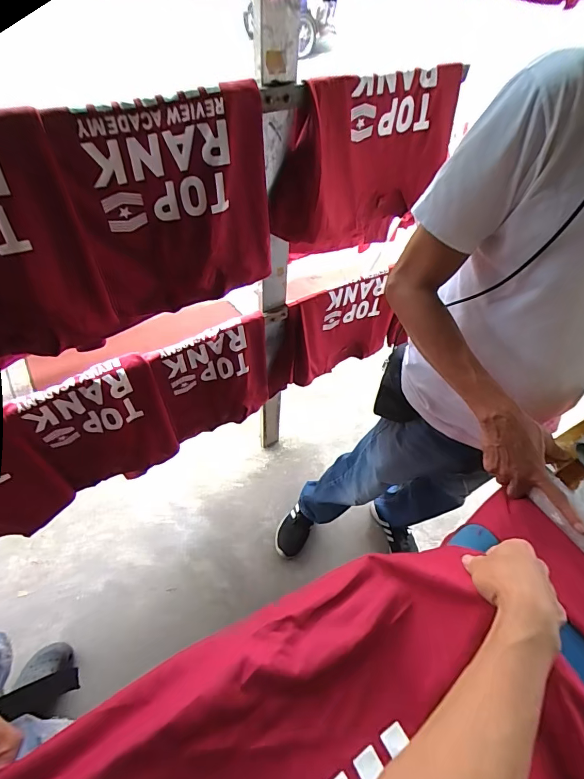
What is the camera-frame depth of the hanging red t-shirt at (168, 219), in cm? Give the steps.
Edge pixels: (139, 101), (171, 312)
Physical size across the line of sight ≈ 40.3 cm
Apparent size = √((171 − 139)² + (312 − 101)²) = 213 px
Focal length ≈ 400 px
Depth = focal length × physical size / apparent size = 400 × 40.3 / 213 = 75.7 cm
